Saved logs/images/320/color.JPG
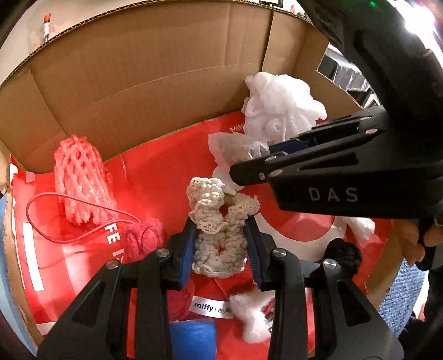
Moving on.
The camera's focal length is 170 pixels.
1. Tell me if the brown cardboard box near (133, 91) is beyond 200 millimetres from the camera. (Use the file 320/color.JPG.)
No.
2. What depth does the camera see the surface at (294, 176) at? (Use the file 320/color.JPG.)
Approx. 61 millimetres.
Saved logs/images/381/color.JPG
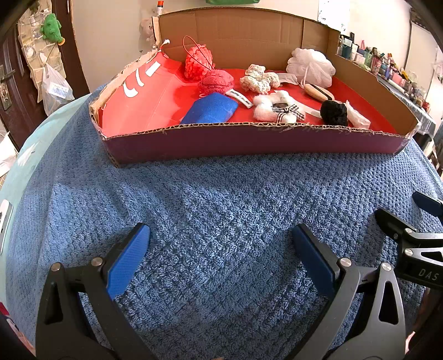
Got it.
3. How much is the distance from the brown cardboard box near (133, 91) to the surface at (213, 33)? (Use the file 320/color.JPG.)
Approx. 81 millimetres.
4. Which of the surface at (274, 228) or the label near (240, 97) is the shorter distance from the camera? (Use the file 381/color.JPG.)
The surface at (274, 228).
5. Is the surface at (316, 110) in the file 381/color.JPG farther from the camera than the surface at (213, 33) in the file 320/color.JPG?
Yes.
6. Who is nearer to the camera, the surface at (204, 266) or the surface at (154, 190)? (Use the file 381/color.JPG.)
The surface at (204, 266).
